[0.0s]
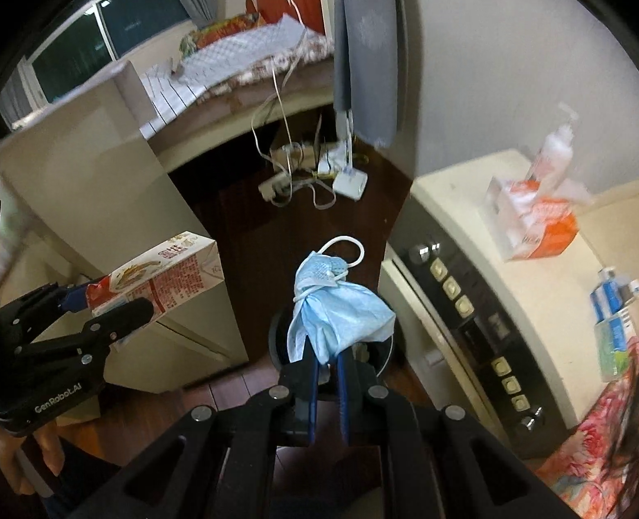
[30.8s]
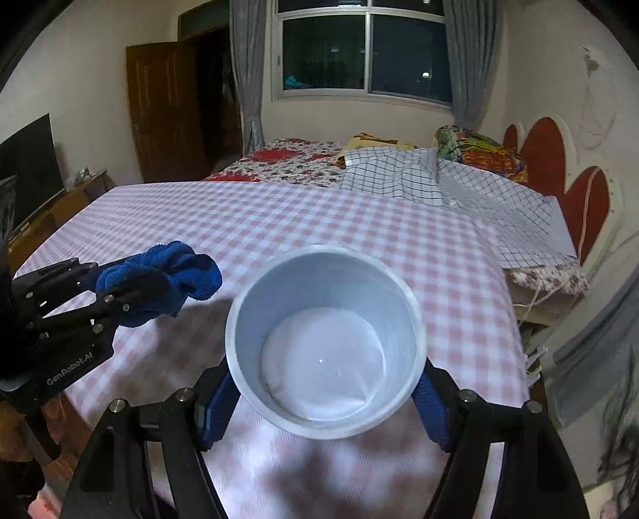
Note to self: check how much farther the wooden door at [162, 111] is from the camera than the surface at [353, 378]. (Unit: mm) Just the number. 1809
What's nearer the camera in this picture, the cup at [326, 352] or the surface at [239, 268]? cup at [326, 352]
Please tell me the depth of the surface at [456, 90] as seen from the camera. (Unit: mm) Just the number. 1485
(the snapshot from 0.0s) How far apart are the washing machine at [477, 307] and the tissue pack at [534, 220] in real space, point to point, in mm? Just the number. 142
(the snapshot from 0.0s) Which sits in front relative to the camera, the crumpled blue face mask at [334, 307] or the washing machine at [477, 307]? crumpled blue face mask
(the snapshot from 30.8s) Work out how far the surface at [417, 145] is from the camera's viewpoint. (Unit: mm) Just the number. 1969
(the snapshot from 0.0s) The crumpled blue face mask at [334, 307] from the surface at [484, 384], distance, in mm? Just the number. 342
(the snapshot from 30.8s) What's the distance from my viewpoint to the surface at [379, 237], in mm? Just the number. 346
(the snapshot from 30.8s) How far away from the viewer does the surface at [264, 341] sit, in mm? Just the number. 122
